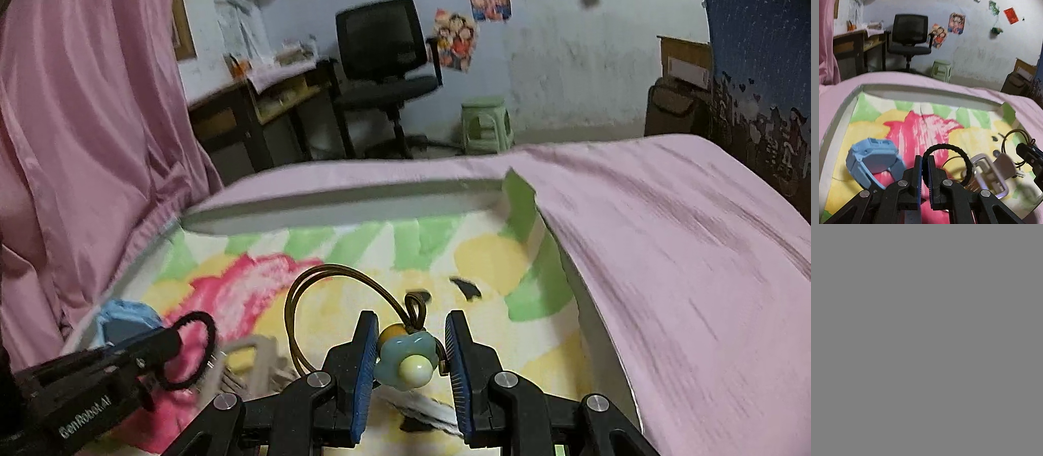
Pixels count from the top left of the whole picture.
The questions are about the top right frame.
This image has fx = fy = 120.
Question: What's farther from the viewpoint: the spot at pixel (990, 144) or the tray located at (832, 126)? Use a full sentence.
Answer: Between the spot at pixel (990, 144) and the tray located at (832, 126), the object deeper in the scene is the spot at pixel (990, 144).

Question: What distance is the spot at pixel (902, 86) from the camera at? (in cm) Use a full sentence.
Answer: The range from the camera to the spot at pixel (902, 86) is 23.2 centimetres.

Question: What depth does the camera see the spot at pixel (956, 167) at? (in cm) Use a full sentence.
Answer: The spot at pixel (956, 167) sits 14.5 centimetres from the camera.

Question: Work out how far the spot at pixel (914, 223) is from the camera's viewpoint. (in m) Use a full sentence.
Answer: The spot at pixel (914, 223) has a depth from the camera of 0.062 metres.

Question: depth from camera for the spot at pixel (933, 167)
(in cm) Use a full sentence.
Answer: The estimated depth of the spot at pixel (933, 167) from the camera is 9.1 centimetres.

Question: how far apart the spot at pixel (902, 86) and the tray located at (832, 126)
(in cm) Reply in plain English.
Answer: Straight-line distance, the spot at pixel (902, 86) to the tray located at (832, 126): 14.9 centimetres.

